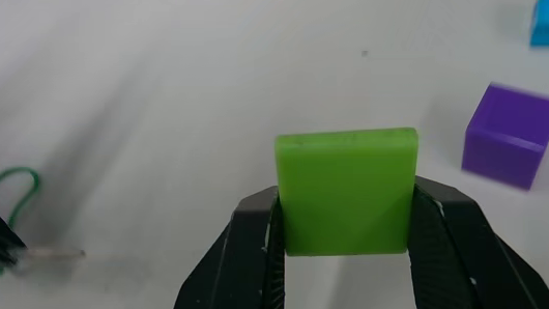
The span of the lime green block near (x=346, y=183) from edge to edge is 1.1 in.
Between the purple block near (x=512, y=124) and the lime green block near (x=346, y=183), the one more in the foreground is the lime green block.
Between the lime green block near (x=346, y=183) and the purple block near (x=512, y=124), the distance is 4.2 in.
